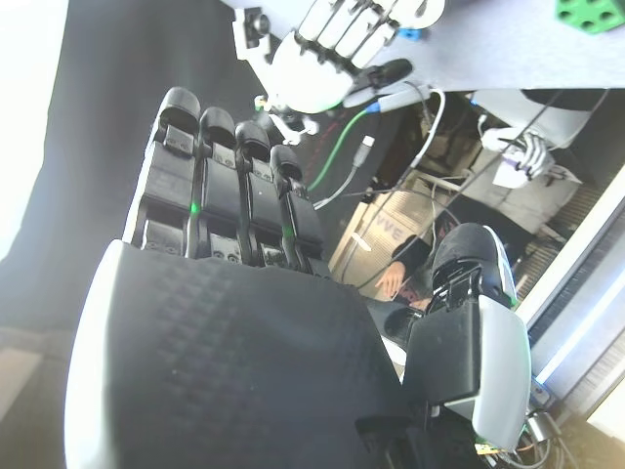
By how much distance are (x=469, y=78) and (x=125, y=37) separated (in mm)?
722

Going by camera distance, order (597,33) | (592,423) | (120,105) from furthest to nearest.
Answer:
(120,105)
(592,423)
(597,33)

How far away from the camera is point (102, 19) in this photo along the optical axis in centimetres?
65.2

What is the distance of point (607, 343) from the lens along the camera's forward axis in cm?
41.0

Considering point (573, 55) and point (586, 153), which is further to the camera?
point (586, 153)

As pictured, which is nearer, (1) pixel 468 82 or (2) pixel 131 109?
(1) pixel 468 82

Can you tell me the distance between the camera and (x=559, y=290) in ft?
1.592

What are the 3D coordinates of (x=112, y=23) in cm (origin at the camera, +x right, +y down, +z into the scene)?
(-44.8, -50.0, 66.7)

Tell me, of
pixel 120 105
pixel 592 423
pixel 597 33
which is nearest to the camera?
pixel 597 33

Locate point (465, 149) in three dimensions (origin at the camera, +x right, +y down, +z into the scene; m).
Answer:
(0.895, -0.677, 2.008)

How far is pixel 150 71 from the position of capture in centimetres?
74.7

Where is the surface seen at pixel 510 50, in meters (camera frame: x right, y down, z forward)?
(0.213, -0.234, 0.356)

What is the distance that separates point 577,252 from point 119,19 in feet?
3.246

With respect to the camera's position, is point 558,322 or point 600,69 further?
point 558,322

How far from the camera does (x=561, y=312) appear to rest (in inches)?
18.61

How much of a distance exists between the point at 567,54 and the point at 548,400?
1.375 feet

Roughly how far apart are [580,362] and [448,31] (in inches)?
18.34

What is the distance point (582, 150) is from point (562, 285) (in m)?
0.705

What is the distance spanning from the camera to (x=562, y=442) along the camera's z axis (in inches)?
13.15

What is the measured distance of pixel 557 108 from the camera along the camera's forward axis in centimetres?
80.2

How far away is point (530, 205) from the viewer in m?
1.313

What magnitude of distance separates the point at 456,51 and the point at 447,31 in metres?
0.038

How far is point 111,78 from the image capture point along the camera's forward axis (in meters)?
0.705
